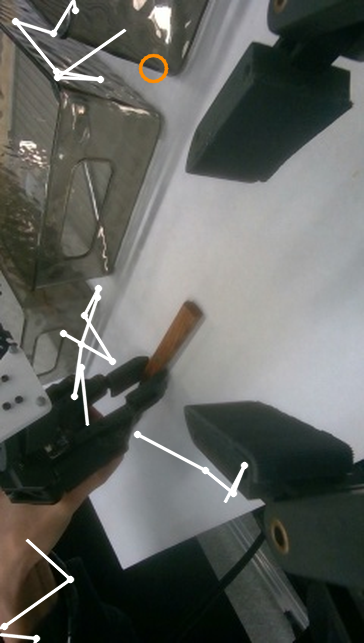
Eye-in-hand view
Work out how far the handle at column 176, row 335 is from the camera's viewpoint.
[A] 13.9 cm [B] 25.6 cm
[B] 25.6 cm
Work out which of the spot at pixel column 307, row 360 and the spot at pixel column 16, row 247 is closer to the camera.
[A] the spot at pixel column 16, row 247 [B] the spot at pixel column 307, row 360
[B] the spot at pixel column 307, row 360
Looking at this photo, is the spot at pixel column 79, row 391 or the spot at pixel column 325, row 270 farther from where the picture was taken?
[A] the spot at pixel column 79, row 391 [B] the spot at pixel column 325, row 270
[A] the spot at pixel column 79, row 391
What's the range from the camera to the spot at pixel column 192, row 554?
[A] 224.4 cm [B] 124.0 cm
[B] 124.0 cm
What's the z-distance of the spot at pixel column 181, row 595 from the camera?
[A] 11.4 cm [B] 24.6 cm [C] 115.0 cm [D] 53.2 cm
[C] 115.0 cm
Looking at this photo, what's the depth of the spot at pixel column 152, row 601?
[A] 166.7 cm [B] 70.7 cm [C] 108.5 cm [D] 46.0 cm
[C] 108.5 cm
